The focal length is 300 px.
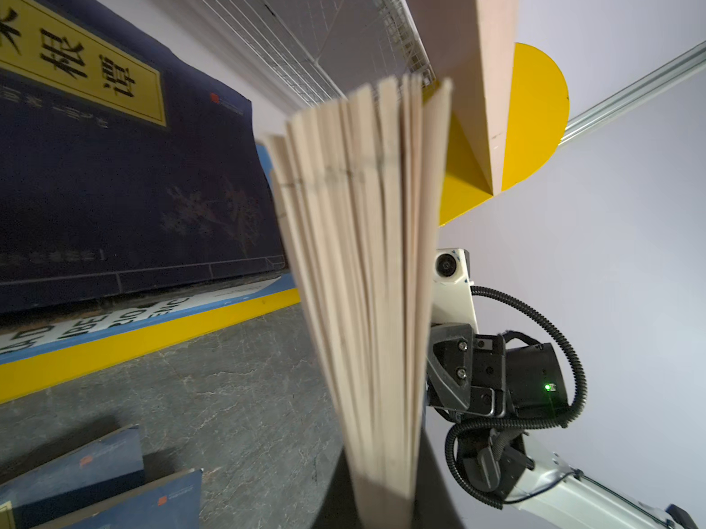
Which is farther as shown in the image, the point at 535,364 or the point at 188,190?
the point at 535,364

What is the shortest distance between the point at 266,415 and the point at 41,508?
230 mm

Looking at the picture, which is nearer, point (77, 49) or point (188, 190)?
point (77, 49)

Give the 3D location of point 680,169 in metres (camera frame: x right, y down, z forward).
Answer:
(0.729, -0.199, 0.607)

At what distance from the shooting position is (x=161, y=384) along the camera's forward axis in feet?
1.181

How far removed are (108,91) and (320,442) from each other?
1.622 ft

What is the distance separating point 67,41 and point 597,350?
90.1 centimetres

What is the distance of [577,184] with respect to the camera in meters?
0.705

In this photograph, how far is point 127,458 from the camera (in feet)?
0.960

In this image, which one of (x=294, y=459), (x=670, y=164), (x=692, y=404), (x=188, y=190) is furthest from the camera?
(x=670, y=164)

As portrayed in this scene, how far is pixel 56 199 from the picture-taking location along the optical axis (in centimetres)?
13.6

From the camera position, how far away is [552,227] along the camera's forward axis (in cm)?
72.4

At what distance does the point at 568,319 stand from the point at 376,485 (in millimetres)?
813

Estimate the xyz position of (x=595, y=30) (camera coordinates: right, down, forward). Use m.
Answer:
(0.438, -0.395, 0.503)

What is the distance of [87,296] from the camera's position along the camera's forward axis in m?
0.142

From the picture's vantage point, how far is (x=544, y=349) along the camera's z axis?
0.292 meters

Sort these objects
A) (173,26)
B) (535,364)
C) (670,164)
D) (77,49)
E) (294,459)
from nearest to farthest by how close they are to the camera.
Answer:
(77,49) → (535,364) → (173,26) → (294,459) → (670,164)

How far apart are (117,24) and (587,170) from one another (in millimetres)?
885

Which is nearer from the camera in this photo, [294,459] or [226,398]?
[226,398]

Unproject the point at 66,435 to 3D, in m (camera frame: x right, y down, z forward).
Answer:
(-0.244, 0.137, 0.286)

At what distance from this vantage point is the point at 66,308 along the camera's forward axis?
5.53 inches

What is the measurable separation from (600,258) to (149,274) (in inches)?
33.59

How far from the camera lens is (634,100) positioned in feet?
2.131
